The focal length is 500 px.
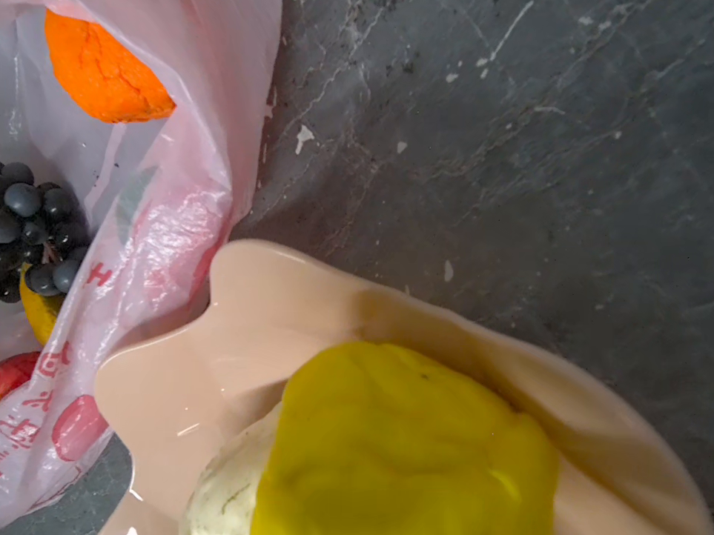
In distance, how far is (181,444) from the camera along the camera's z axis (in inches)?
8.19

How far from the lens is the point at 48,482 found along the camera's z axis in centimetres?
23.2

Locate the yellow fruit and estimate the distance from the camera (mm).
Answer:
[396,488], 107 mm

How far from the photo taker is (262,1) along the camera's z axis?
0.618ft

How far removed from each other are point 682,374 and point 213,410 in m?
0.164

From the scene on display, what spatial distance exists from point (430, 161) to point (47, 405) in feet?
0.596

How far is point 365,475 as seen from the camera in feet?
0.357

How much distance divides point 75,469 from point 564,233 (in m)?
0.242

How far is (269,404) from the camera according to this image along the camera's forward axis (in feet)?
0.653

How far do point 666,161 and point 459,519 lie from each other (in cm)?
10.4

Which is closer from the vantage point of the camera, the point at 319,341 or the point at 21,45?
the point at 319,341

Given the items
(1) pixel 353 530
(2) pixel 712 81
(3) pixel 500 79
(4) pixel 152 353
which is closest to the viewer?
(1) pixel 353 530

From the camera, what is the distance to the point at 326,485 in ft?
0.355

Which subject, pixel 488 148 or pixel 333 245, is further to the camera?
pixel 333 245

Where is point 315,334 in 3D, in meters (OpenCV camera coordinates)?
(-0.014, 0.021, 0.160)

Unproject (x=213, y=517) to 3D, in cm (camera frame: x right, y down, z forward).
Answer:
(-4.7, 7.6, 15.5)

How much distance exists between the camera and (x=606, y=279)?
5.94 inches

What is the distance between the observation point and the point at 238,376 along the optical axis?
0.630 ft
